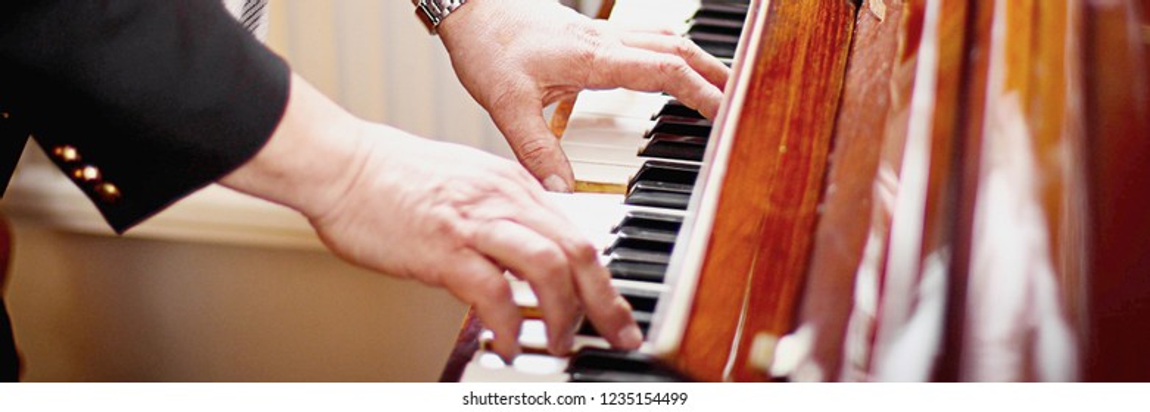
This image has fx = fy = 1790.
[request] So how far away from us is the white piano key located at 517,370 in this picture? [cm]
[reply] 110.2 centimetres
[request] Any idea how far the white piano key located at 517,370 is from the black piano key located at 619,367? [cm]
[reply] 6.5 centimetres
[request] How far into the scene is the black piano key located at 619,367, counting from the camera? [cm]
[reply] 108.3 centimetres
